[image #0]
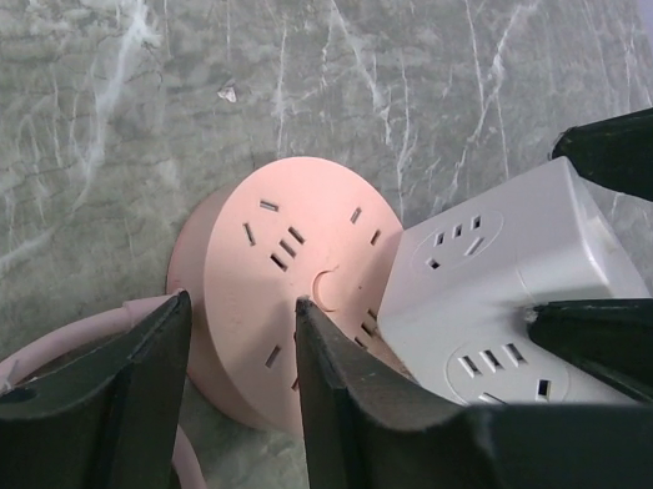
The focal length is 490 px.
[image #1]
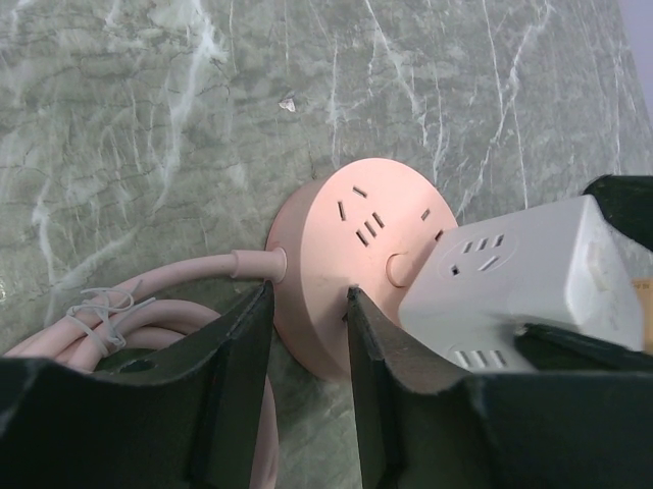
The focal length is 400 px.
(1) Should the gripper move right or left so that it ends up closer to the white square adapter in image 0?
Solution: right
